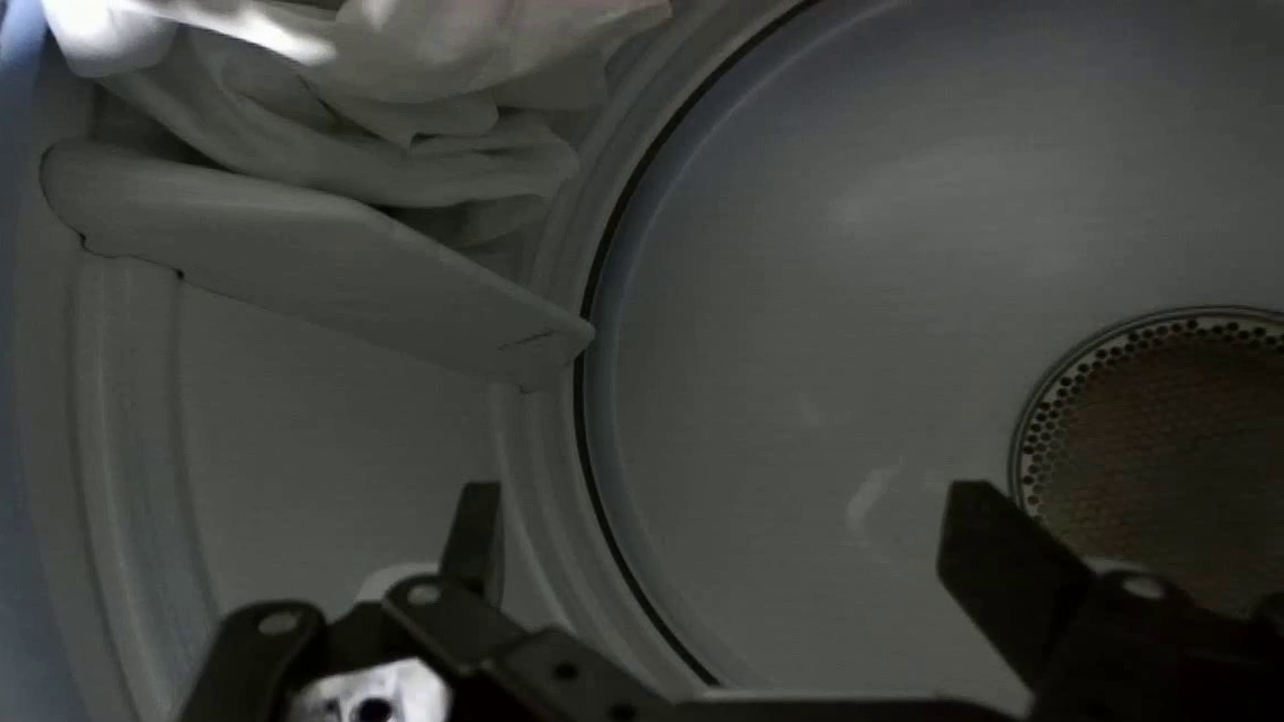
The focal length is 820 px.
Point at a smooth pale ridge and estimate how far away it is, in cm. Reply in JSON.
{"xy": [300, 252], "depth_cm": 42.3}
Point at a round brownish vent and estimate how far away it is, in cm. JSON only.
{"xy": [1161, 447], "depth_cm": 51.9}
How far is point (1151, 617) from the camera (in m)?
0.11
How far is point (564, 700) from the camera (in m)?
0.09
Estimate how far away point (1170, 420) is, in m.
0.52
